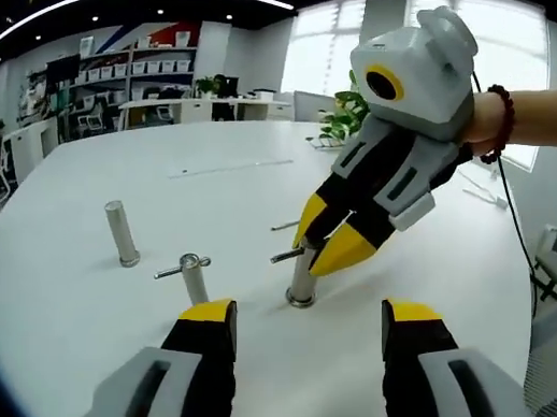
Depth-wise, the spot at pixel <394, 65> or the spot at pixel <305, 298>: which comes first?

spot at pixel <394, 65>

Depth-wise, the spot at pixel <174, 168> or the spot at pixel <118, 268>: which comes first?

spot at pixel <118, 268>

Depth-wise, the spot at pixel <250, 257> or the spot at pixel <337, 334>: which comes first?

spot at pixel <337, 334>

